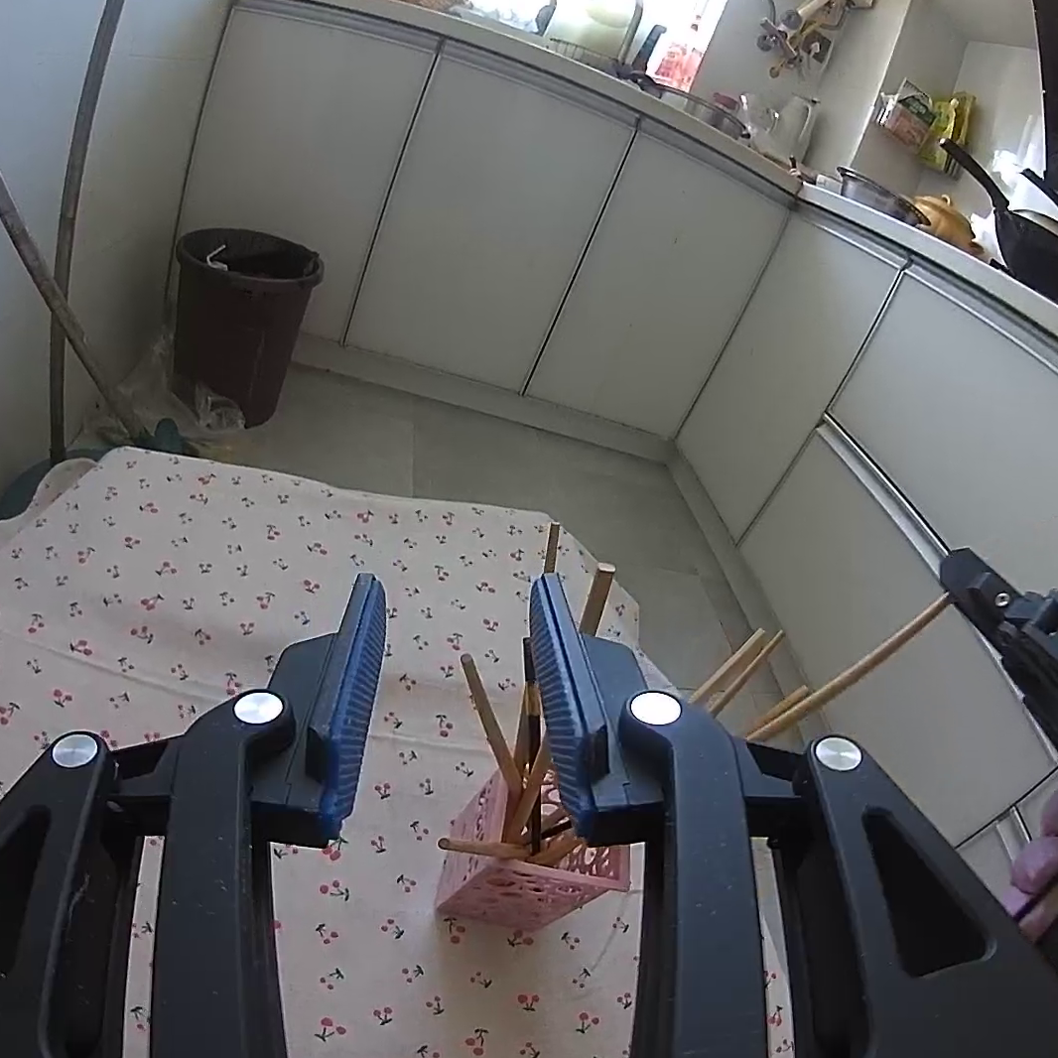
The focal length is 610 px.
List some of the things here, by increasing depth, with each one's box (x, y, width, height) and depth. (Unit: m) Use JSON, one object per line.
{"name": "pink plastic basket", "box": [436, 771, 193, 162], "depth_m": 0.264}
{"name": "brown trash can", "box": [172, 228, 152, 199], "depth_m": 0.887}
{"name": "metal bowl", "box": [838, 167, 93, 66], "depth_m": 1.001}

